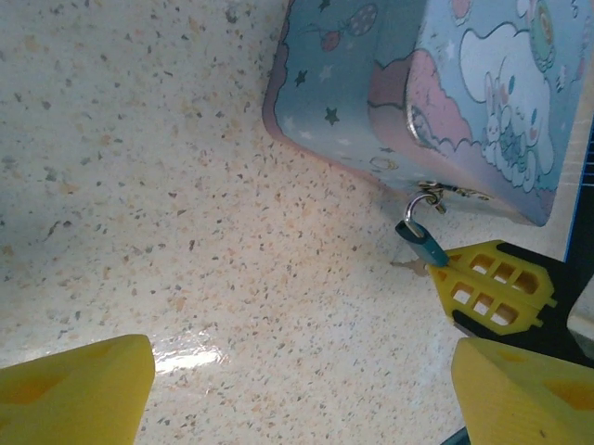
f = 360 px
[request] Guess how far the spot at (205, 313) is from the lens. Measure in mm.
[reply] About 155 mm.
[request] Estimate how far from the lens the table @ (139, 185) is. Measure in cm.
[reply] 12.9 cm.
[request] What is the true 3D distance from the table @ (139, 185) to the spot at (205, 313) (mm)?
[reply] roughly 61 mm
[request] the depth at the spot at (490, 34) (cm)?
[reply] The depth is 12.9 cm.
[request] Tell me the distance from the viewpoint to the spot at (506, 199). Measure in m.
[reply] Approximately 0.166 m.
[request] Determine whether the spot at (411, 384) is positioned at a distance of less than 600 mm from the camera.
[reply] yep
